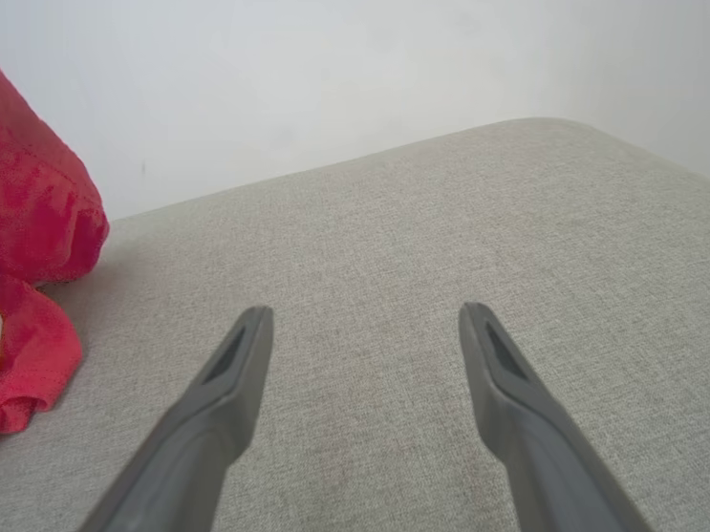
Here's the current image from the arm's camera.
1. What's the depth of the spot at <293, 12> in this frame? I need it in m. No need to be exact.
0.54m
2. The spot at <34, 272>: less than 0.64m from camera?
yes
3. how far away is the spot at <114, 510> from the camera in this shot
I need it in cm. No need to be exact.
6cm
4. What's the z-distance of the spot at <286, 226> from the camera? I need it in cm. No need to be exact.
34cm
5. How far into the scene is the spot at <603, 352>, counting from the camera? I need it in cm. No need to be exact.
19cm
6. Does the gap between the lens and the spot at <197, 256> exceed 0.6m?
no
